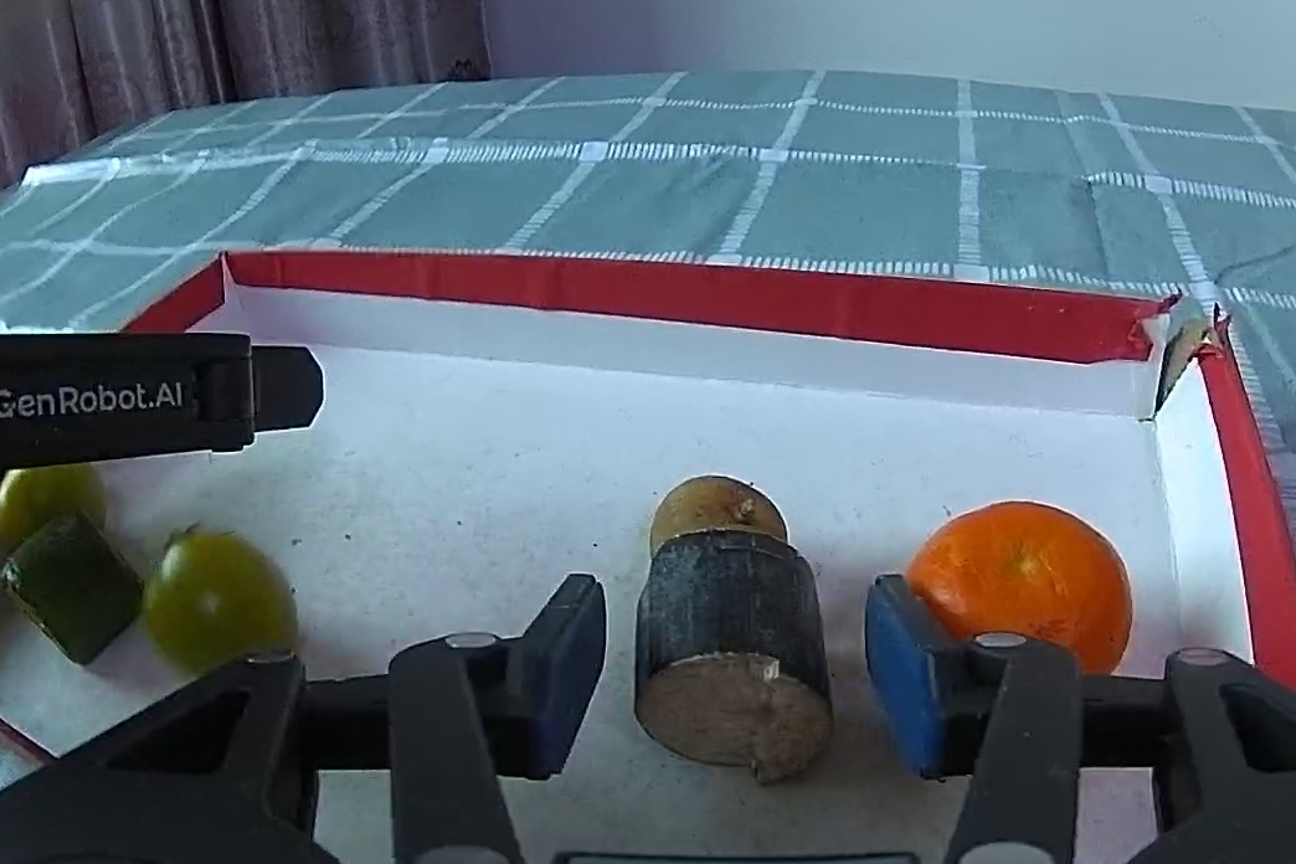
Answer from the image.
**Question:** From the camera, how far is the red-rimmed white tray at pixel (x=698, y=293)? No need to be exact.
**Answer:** ~26 centimeters

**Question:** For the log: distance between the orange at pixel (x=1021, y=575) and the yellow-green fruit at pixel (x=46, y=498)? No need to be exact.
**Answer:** ~23 centimeters

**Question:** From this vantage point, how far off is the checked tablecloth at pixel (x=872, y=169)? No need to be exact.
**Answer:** ~42 centimeters

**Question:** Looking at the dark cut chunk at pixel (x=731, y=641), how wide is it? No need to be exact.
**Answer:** ~3 centimeters

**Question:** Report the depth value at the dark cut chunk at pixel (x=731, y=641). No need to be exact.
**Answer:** ~15 centimeters

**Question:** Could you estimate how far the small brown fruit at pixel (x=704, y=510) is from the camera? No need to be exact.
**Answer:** ~18 centimeters

